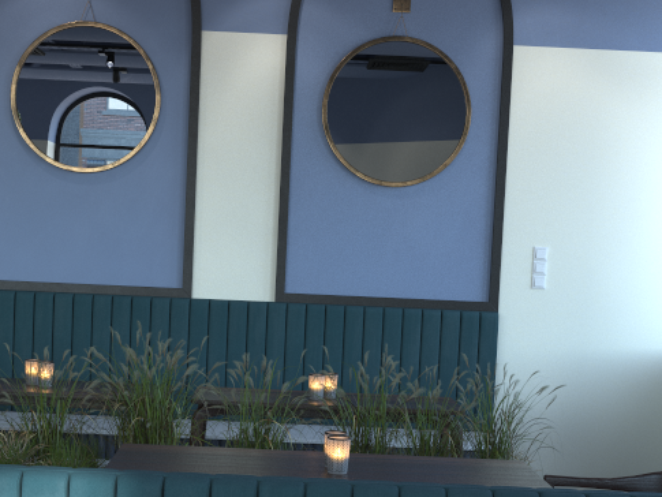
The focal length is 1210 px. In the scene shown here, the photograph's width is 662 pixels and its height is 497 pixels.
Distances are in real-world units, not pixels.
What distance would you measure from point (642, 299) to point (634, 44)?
1.47m

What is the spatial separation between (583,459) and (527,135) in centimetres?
192

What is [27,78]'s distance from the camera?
6937 millimetres

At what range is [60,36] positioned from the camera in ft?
22.8

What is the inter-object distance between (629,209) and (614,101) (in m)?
0.62

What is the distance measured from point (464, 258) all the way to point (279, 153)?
123 centimetres

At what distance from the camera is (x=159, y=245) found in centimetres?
699

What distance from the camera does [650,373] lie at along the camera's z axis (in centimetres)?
713

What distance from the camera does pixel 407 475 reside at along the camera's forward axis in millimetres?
3965

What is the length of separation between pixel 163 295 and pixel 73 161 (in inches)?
36.4

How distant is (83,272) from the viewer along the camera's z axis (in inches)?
274

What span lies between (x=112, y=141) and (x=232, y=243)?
90cm

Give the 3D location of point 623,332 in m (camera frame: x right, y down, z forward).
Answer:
(1.70, 0.49, 7.11)

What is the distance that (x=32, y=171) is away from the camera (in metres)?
6.95

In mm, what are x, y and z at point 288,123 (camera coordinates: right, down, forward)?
(-245, -712, 6991)

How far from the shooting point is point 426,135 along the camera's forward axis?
277 inches

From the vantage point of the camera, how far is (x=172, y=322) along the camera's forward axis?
692 cm

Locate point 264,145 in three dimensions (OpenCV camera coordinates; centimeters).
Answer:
(-39, -59, 701)
